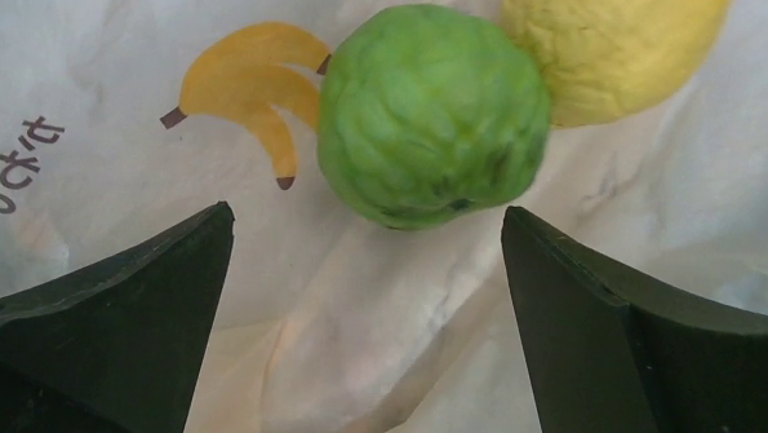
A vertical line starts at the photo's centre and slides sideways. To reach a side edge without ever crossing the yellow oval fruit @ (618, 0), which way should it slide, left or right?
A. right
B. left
B. left
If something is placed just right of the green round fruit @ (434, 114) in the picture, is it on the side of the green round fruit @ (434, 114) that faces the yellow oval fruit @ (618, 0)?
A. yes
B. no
A. yes
